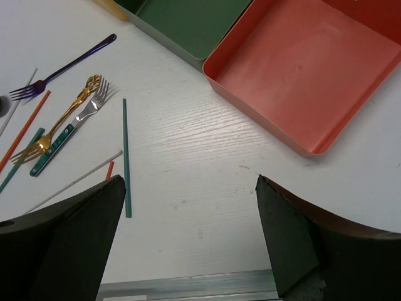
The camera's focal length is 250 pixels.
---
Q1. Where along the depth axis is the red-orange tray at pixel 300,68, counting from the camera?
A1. ~13.5 inches

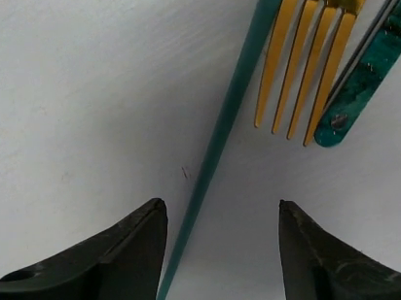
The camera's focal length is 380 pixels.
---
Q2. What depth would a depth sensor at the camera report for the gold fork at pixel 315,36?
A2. ~5.1 inches

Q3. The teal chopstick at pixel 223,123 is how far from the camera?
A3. ~5.9 inches

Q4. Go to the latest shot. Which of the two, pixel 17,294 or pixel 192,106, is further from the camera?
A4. pixel 192,106

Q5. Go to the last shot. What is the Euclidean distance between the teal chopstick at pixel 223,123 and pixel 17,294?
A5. ~4.2 inches

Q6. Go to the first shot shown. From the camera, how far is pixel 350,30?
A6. ~13.1 inches

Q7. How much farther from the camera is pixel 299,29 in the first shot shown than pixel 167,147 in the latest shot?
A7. 7.6 inches

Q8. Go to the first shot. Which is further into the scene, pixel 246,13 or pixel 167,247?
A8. pixel 167,247

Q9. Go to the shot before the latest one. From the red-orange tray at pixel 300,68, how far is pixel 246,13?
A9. ~4.2 inches

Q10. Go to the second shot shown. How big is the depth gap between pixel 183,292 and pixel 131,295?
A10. ~3.6 inches

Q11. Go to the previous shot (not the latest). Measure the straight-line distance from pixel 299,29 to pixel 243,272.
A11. ~13.8 inches

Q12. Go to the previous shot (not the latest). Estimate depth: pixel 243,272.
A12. ~13.3 inches

